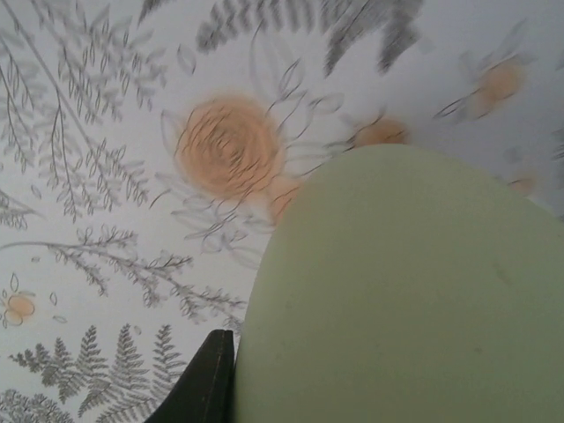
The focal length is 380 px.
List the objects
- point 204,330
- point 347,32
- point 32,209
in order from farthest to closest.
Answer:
point 204,330 → point 32,209 → point 347,32

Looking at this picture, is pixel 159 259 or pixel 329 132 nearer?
pixel 329 132

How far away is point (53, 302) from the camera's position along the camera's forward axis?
172mm

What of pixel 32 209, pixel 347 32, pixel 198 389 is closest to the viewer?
pixel 198 389

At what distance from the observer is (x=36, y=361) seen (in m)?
0.188

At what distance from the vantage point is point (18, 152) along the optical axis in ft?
0.467

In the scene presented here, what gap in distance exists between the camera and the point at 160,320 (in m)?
0.178

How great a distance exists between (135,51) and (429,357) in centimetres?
12.9

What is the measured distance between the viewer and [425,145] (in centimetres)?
14.7

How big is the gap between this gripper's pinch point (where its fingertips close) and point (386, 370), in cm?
4.3

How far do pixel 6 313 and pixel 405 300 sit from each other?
0.194 m

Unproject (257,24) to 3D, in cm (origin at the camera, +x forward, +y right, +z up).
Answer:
(12.8, -0.8, 6.3)

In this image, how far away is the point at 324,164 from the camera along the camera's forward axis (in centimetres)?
14.6

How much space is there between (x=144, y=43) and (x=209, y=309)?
0.116m

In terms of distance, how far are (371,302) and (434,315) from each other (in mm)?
10

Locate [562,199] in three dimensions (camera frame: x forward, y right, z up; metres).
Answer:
(0.157, 0.109, 0.005)

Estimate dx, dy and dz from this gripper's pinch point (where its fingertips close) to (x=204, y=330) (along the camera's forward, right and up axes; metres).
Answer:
(0.086, -0.031, -0.023)

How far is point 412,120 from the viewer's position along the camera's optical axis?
0.143 m

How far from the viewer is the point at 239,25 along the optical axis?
5.02 inches

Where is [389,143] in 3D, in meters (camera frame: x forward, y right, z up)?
(0.146, 0.040, 0.026)

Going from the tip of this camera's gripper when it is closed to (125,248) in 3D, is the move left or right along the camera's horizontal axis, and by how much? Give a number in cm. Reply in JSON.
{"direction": "left", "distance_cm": 6.3}

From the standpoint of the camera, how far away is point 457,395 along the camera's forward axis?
2.28 inches

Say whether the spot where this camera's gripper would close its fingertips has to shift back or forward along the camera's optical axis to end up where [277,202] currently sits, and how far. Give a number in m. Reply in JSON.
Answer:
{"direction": "forward", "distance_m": 0.060}

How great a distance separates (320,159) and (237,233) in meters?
0.046

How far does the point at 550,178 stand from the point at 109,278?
188 mm

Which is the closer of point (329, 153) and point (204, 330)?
point (329, 153)

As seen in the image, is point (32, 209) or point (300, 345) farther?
point (32, 209)
